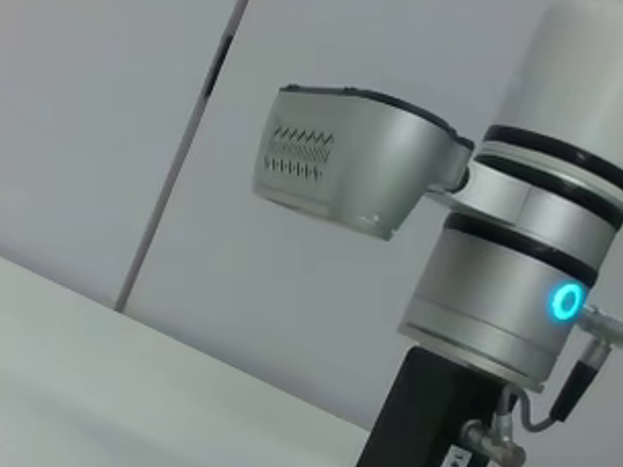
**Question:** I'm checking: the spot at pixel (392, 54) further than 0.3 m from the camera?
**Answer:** Yes

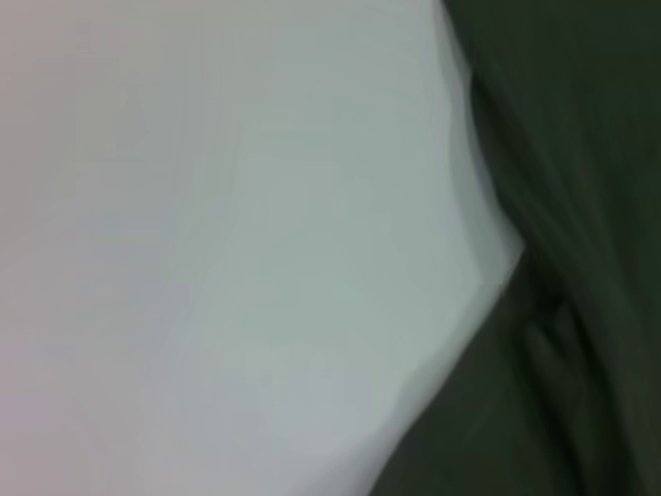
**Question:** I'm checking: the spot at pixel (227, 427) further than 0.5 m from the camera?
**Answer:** No

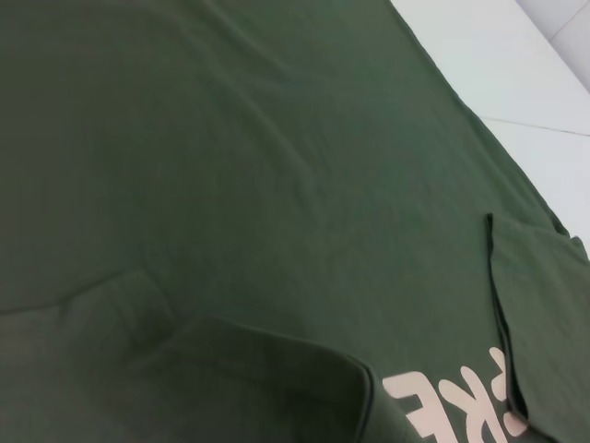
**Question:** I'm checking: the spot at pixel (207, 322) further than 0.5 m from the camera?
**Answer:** No

